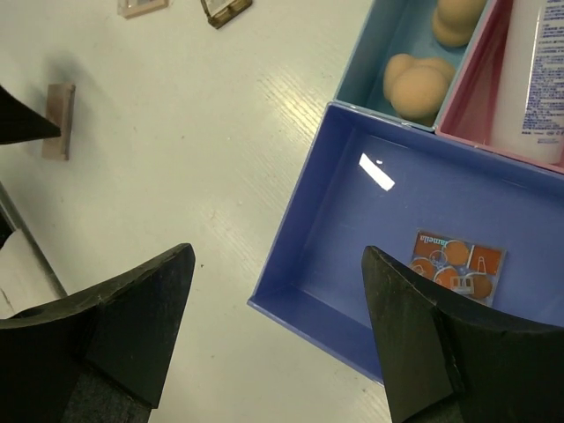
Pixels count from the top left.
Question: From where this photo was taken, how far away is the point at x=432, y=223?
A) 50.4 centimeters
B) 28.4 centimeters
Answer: B) 28.4 centimeters

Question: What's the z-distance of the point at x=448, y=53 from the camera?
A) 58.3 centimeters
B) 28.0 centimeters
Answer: B) 28.0 centimeters

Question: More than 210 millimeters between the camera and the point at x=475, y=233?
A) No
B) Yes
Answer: B) Yes

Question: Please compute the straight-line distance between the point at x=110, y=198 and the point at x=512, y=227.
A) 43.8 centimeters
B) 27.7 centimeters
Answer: A) 43.8 centimeters

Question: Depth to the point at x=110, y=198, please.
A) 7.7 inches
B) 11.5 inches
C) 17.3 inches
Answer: C) 17.3 inches

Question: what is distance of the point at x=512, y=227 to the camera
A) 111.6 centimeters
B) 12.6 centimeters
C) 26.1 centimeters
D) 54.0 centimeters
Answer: C) 26.1 centimeters

